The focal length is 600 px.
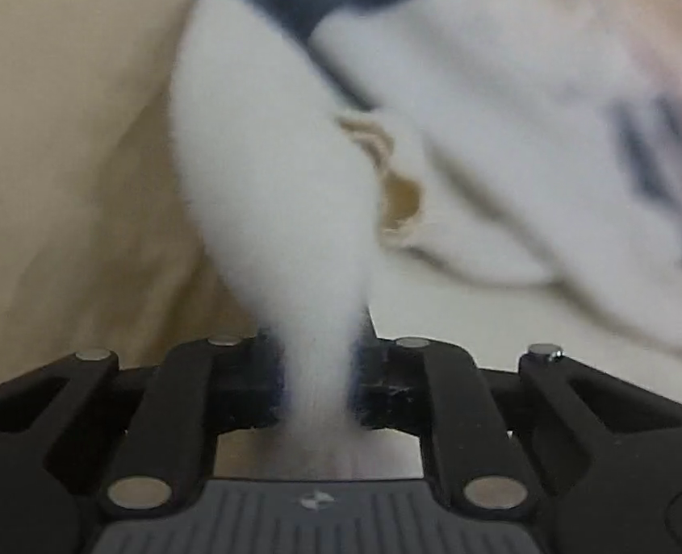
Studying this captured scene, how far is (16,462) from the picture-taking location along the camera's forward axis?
6.3 centimetres

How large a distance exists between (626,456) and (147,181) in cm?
25.7

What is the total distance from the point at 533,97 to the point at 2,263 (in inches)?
13.68

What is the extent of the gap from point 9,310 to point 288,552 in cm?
21.2

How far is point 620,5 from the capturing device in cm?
70.3

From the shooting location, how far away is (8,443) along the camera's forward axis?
67mm

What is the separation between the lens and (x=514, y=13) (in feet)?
1.69

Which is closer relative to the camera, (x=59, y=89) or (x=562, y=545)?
(x=562, y=545)

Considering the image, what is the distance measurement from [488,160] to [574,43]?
27.5 cm

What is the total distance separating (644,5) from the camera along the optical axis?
75.5cm

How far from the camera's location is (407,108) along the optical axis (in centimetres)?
34.7

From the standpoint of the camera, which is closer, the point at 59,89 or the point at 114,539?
the point at 114,539

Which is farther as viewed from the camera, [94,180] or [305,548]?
[94,180]

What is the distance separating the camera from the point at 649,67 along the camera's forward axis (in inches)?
26.76

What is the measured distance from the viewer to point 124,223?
266 mm

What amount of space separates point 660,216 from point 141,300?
1.402ft

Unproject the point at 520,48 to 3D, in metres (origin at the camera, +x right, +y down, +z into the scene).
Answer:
(0.162, -0.198, 0.496)

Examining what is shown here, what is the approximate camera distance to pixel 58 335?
0.766 ft

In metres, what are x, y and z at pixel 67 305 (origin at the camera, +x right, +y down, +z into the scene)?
(-0.114, 0.015, 0.238)

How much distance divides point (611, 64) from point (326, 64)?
39.0 cm

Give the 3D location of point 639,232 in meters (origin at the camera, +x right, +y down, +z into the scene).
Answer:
(0.241, -0.028, 0.450)
